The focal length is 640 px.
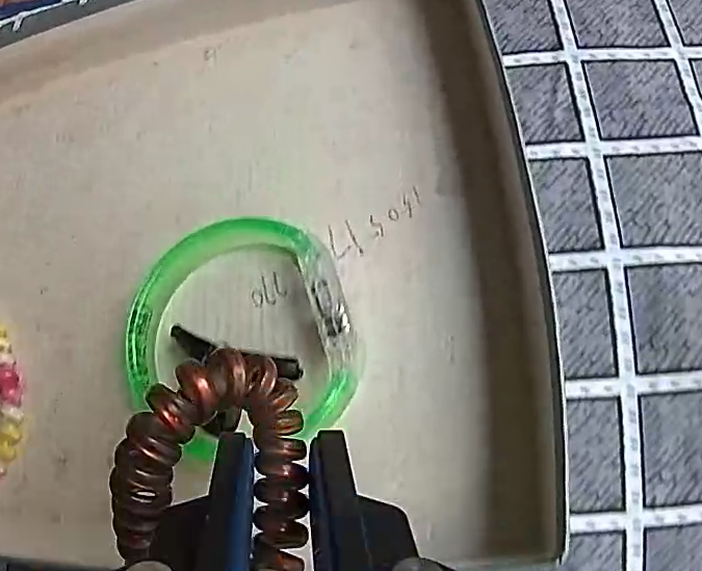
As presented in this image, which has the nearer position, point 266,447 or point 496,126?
point 266,447

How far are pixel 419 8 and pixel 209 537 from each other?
0.215 m

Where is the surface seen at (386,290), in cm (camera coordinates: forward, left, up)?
(20.0, -1.1, -0.2)

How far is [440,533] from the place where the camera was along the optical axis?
174 mm

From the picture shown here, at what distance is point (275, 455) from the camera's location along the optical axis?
11.3 centimetres

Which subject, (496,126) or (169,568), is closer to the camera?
(169,568)

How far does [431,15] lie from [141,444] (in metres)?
0.193

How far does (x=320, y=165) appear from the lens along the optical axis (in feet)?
0.718

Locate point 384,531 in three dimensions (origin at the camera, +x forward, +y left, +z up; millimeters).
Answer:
(85, -5, -34)

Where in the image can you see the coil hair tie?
[187, 426]

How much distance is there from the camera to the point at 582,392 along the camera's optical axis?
0.593ft

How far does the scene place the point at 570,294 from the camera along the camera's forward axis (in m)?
0.191

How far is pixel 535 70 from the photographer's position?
217 mm

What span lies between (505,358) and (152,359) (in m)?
0.113

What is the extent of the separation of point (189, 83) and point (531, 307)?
160 millimetres

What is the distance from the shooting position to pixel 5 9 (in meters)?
0.291

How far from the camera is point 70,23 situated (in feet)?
0.771

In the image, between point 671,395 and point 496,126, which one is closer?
point 671,395
